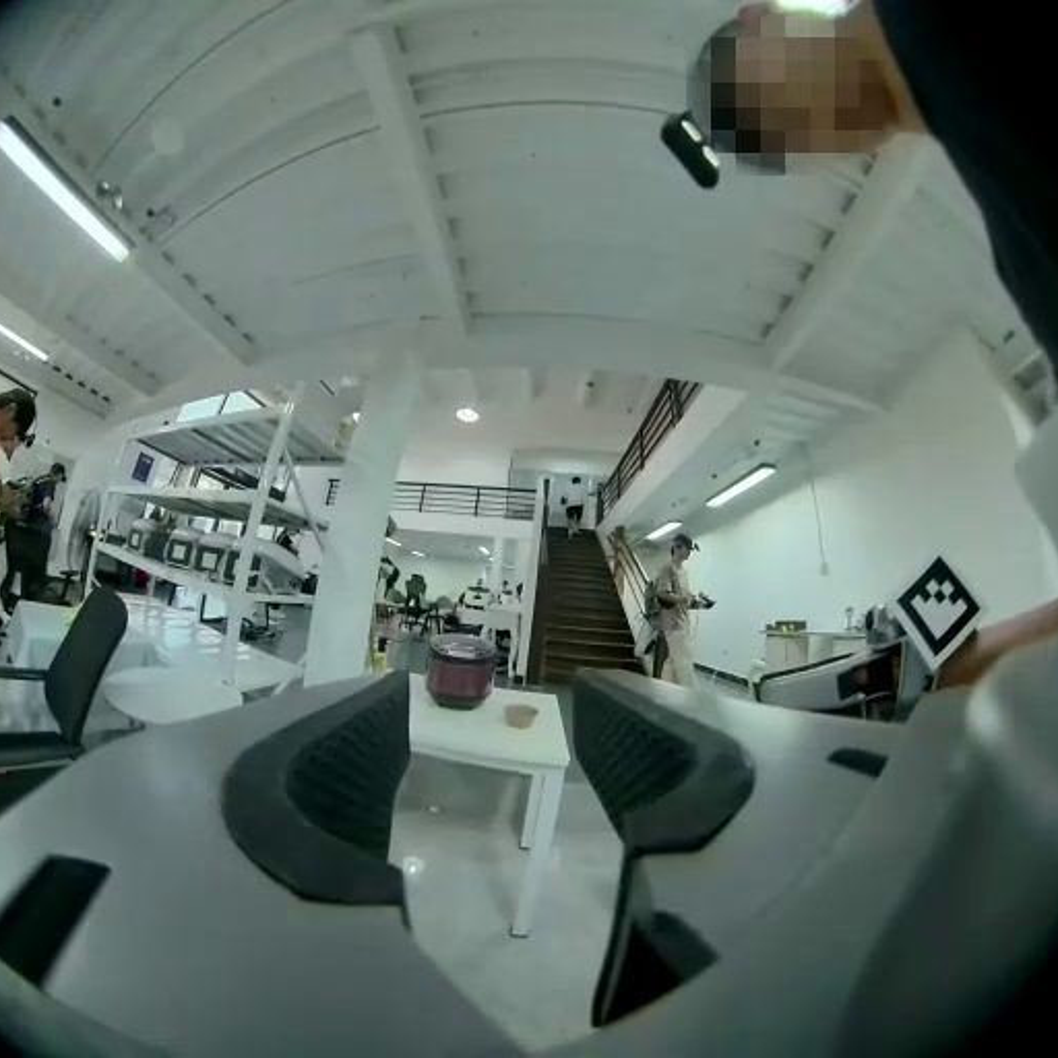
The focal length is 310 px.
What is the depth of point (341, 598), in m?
1.413
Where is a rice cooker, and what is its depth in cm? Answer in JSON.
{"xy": [461, 672], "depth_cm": 94.4}
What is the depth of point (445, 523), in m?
7.579
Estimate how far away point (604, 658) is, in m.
3.331
